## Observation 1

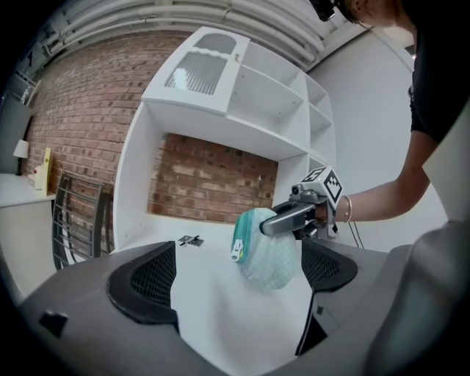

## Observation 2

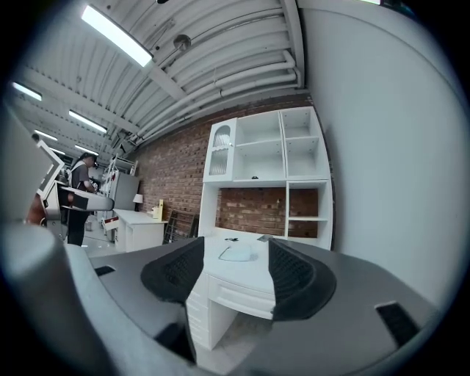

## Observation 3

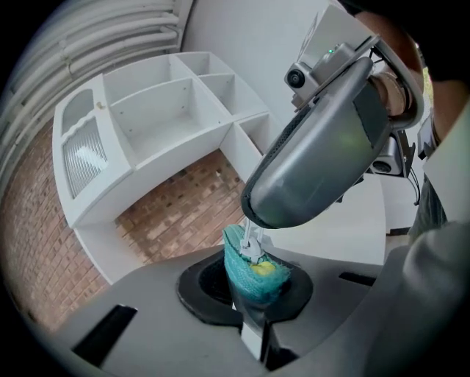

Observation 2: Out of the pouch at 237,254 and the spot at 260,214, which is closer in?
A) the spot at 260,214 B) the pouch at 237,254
B)
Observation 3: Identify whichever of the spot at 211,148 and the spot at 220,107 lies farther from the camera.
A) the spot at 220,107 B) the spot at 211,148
B)
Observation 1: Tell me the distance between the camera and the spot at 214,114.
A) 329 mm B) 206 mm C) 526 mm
A)
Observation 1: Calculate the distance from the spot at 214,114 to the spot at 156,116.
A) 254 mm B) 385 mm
A)
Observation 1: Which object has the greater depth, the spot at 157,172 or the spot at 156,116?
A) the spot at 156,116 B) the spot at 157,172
B)
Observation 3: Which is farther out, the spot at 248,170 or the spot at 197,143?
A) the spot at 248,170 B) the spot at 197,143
A)
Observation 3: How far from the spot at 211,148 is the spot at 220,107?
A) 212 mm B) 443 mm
A)
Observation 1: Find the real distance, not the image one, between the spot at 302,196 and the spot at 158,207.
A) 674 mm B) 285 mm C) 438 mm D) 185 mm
A)
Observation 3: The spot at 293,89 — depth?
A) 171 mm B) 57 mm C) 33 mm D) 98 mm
D)
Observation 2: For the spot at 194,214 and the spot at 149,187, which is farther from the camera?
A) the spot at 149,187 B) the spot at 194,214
A)
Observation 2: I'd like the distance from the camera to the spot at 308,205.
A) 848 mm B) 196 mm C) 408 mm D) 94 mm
A)
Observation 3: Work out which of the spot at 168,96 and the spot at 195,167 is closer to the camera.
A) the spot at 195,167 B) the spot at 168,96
B)
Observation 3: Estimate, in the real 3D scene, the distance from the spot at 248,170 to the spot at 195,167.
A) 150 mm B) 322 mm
B)
